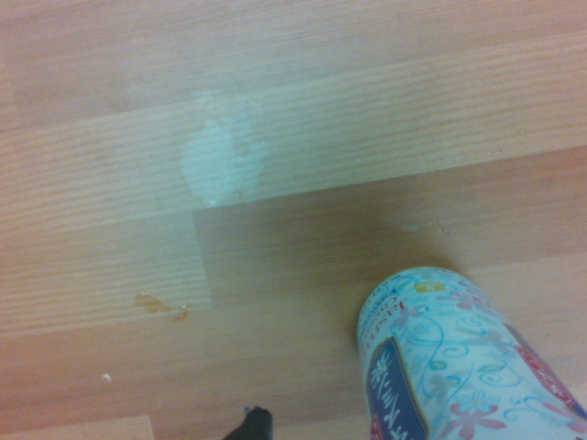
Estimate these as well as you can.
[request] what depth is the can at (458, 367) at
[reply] 0.14 m
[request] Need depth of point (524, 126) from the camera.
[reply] 0.22 m
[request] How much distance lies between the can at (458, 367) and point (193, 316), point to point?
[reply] 0.13 m
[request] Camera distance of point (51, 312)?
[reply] 0.24 m
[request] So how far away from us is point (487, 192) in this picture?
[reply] 0.22 m
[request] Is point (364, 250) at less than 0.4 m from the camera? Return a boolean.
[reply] True
